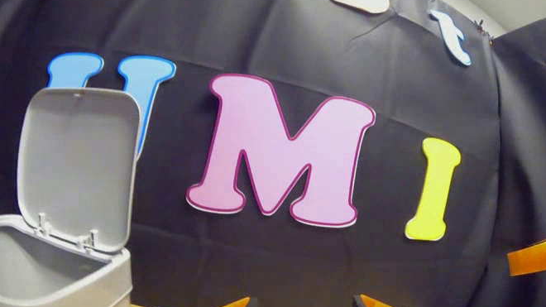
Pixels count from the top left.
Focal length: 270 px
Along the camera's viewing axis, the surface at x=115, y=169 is 26.0cm out.
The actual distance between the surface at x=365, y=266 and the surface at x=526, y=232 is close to 57.2cm.
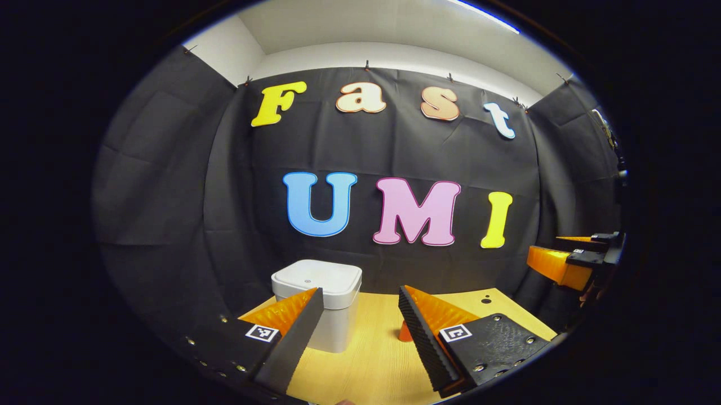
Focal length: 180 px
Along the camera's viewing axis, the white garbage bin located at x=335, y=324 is 35.7cm out.
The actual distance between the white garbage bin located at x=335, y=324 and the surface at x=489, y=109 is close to 122.7cm.
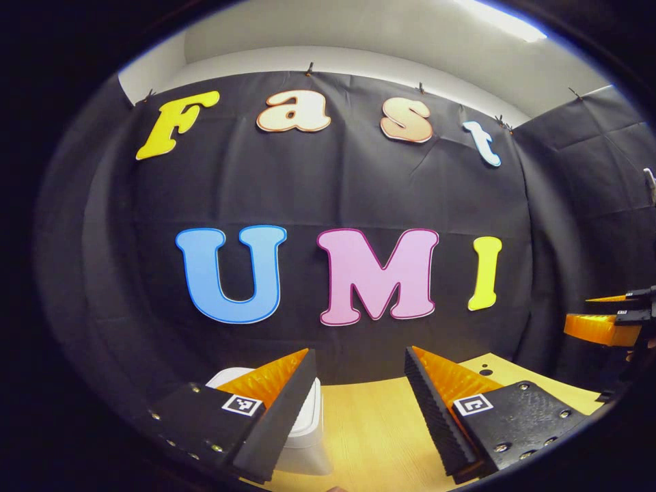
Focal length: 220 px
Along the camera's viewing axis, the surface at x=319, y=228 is 61.3cm out.
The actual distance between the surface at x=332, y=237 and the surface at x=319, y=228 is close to 4.7cm.
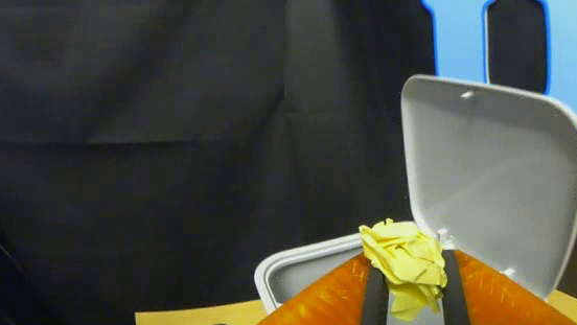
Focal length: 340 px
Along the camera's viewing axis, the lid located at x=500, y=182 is 18.9cm out.
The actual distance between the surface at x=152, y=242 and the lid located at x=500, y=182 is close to 114.7cm.
